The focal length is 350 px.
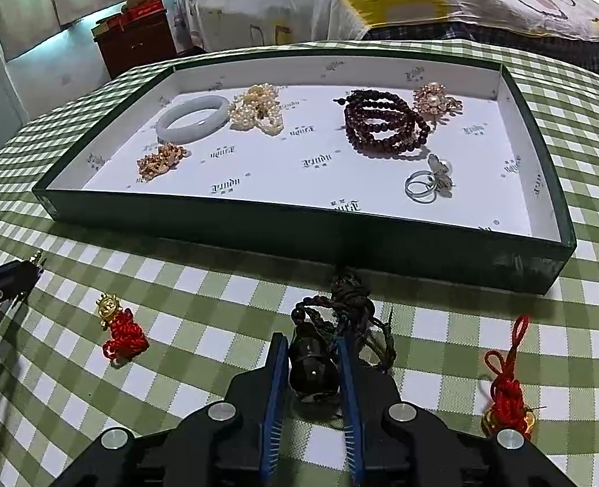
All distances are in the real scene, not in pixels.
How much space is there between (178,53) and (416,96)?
2.387m

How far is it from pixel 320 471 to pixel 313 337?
5.0 cm

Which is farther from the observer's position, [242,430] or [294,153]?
[294,153]

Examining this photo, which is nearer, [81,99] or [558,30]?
[81,99]

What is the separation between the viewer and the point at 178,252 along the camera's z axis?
0.615 ft

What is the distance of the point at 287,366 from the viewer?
106 millimetres

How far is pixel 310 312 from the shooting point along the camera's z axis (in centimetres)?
13.7

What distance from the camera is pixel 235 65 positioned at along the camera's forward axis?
0.318 m

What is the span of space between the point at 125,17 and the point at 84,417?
230.0 cm

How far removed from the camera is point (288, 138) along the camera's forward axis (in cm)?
24.6

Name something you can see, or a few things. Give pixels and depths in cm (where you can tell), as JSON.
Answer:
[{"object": "cord", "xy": [352, 299]}, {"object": "gold chain", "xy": [163, 162]}, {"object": "green tray", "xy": [257, 233], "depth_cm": 16.3}, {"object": "flower brooch", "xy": [436, 100], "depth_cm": 23.2}, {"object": "pale bangle", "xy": [191, 119]}]

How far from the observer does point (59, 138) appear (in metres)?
0.371

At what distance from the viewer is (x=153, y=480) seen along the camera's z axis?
0.061 meters

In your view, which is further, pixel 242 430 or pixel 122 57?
pixel 122 57

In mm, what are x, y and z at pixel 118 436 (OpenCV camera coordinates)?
(-42, 43, 64)

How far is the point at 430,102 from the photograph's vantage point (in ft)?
0.764

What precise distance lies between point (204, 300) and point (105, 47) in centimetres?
221.2

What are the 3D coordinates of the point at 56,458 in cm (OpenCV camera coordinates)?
(-11.6, 9.8, 11.2)
